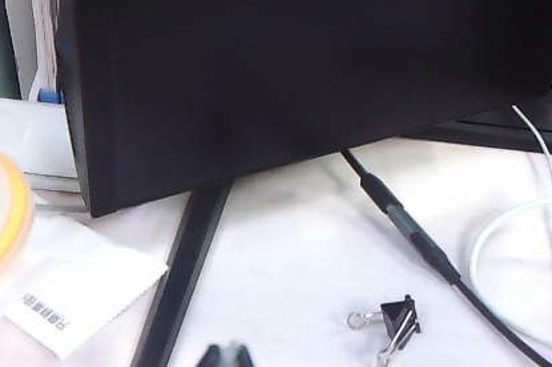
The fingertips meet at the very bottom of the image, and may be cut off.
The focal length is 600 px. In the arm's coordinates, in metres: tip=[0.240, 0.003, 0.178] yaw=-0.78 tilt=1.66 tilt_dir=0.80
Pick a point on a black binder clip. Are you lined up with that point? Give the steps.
Black binder clip: pixel (387, 314)
Going straight down, the gripper lands: below the picture
Offset right in the picture ≈ 0.069 m
Offset up in the picture ≈ 0.166 m
Picture right, in the arm's axes = (cos(yaw), sin(yaw)) = (cos(-0.78), sin(-0.78)) = (0.711, -0.703)
Picture up, in the arm's axes = (-sin(yaw), cos(yaw)) = (0.703, 0.711)
Move = offset right × picture right + offset up × picture up = 0.069 × (0.711, -0.703) + 0.166 × (0.703, 0.711) = (0.166, 0.070) m
Goal = tip + move = (0.240, 0.003) + (0.166, 0.070) = (0.406, 0.073) m
Length of the move = √(0.166² + 0.070²) = 0.180 m
Lined up (within 0.02 m)? 0.180 ≥ 0.02, so no
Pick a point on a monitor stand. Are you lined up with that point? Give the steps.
Monitor stand: pixel (170, 295)
Going straight down, the gripper lands: below the picture
Offset right in the picture ≈ -0.041 m
Offset up in the picture ≈ 0.181 m
Picture right, in the arm's axes = (cos(yaw), sin(yaw)) = (cos(-0.78), sin(-0.78)) = (0.711, -0.703)
Picture up, in the arm's axes = (-sin(yaw), cos(yaw)) = (0.703, 0.711)
Move = offset right × picture right + offset up × picture up = -0.041 × (0.711, -0.703) + 0.181 × (0.703, 0.711) = (0.098, 0.158) m
Goal = tip + move = (0.240, 0.003) + (0.098, 0.158) = (0.338, 0.161) m
Length of the move = √(0.098² + 0.158²) = 0.186 m
Lined up (within 0.02 m)? 0.186 ≥ 0.02, so no
